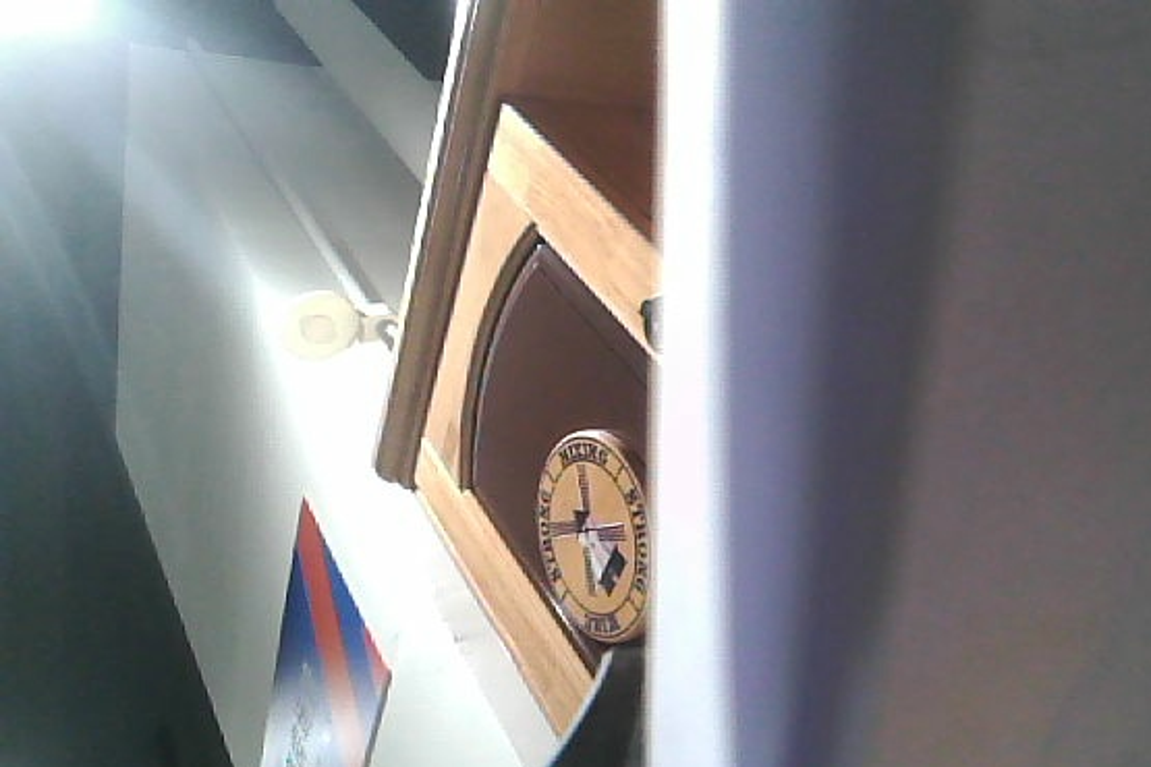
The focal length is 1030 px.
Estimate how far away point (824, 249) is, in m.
0.09
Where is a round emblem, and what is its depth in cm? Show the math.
Position in the image: (598, 535)
Opposite edges: (585, 430), (599, 641)
Size in pixels = √((599 - 585)² + (641 - 430)²) = 211 px
Physical size ≈ 15.6 cm
Distance = focal length × physical size / size in pixels = 1030 × 15.6 / 211 = 76.2 cm
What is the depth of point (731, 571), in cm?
6.9
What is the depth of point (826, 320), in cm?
9.1
